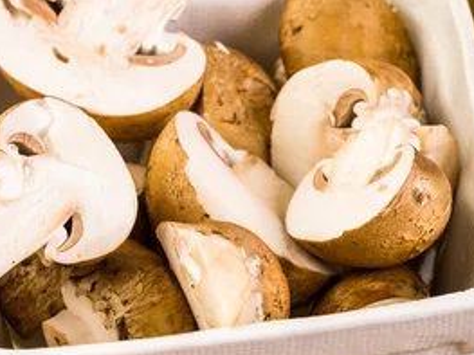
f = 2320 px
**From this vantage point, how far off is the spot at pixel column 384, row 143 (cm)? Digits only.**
45.9

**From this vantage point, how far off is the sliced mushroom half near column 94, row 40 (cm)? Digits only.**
47.9

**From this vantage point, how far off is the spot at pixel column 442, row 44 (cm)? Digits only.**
50.0

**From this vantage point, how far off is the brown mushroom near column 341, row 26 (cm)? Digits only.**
49.8

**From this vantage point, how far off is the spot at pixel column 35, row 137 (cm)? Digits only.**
45.8

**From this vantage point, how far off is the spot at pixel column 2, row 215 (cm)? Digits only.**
44.5

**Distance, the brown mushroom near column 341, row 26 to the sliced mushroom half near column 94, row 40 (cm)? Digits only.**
5.4

